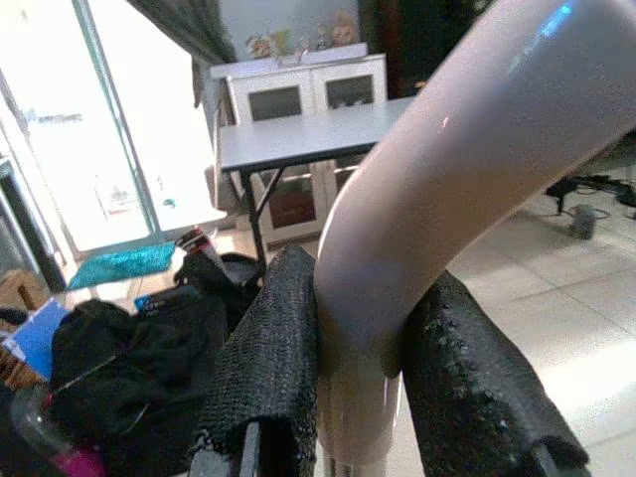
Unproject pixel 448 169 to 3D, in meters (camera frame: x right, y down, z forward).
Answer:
(0.019, -0.009, 0.059)

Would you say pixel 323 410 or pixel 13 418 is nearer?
pixel 323 410

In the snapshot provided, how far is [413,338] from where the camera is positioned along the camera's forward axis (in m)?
0.074

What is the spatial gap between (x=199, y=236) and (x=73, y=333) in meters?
0.497

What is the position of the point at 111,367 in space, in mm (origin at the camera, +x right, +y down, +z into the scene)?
(-470, 303, 906)

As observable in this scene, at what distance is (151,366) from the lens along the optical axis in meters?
0.936

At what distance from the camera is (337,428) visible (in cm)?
9.1

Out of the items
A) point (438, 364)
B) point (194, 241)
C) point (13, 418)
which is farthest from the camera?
point (194, 241)

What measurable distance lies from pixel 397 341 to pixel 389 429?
4.0 centimetres

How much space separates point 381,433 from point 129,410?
0.939m

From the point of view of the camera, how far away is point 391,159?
6.3 cm

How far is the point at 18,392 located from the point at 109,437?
248 mm

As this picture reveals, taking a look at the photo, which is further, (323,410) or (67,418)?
(67,418)

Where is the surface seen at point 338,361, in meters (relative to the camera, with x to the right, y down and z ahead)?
(0.004, 0.025, 0.080)

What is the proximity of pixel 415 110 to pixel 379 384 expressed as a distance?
0.186ft

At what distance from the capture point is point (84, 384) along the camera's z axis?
2.875 feet

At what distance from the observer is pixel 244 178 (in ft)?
3.217

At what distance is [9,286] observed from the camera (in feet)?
3.511

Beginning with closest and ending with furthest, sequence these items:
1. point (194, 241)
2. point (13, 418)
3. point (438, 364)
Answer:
point (438, 364), point (13, 418), point (194, 241)

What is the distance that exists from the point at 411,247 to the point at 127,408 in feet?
3.229

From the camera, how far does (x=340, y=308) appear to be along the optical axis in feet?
0.237

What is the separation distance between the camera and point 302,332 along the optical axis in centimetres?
6.2

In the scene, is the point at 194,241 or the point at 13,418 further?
the point at 194,241
